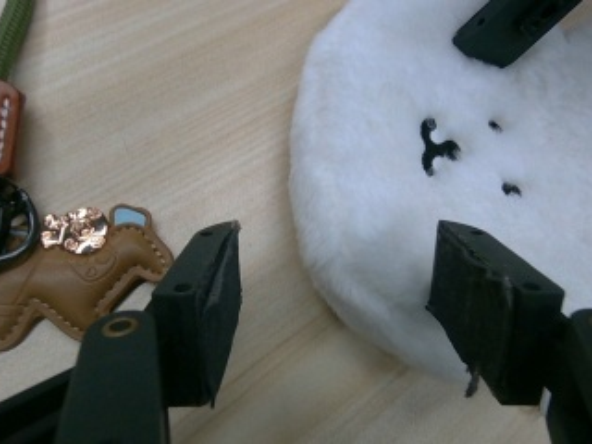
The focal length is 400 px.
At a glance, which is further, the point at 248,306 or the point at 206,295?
the point at 248,306

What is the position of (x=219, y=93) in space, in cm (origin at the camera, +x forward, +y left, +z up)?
(14.8, 2.8, 4.7)

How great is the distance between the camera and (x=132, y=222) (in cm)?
12.0

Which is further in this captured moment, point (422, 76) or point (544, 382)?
point (422, 76)

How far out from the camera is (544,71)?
6.23 inches

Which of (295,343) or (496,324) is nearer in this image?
(496,324)

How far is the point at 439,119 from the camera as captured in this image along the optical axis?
0.448 feet

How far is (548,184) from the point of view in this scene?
130 millimetres

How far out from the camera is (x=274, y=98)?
0.496ft

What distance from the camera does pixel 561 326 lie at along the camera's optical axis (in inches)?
2.57

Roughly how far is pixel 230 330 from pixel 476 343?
5.2 centimetres

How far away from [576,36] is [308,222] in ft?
0.494

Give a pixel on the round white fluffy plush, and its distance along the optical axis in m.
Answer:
[478,174], 0.123 m

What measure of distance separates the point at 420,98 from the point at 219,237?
0.291 feet

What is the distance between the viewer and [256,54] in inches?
6.13

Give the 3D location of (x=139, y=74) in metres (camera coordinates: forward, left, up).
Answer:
(0.145, 0.056, 0.053)

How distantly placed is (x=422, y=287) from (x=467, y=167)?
0.162 ft

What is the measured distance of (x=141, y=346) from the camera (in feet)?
0.205
